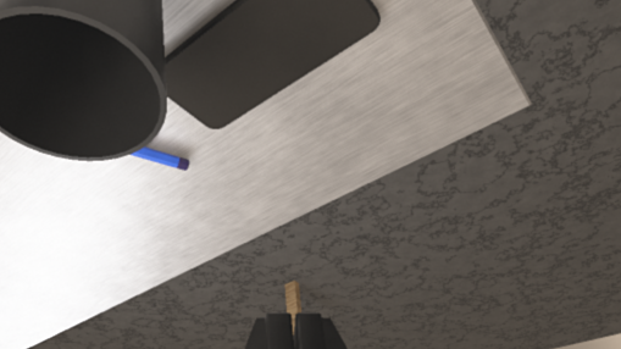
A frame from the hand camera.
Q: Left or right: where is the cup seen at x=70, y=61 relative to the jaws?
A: Looks like left.
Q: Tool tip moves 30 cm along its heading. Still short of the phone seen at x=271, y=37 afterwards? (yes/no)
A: No.
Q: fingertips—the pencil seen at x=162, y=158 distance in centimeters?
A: I estimate 28.7 cm.
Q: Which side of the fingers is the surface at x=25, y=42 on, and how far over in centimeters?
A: Close to 13.3 cm to the left.
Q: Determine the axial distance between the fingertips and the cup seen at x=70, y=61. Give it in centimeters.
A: It's 17.8 cm.
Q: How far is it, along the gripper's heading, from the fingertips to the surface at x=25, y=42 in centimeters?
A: 16.0 cm forward.
